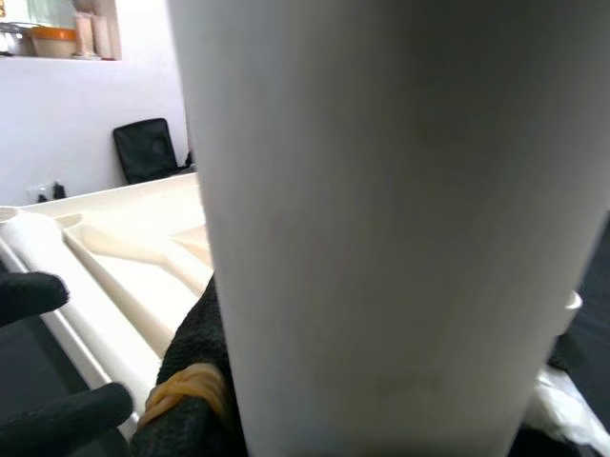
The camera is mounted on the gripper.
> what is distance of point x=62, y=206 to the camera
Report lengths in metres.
Somewhere near 0.412 metres.
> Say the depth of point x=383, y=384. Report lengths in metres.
About 0.056 metres from the camera.
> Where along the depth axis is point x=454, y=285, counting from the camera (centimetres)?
About 4.9 centimetres.
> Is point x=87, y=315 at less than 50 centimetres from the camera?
yes
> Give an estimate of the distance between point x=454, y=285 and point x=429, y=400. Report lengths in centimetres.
Looks like 2.0 centimetres.
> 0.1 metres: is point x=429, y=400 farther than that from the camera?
no
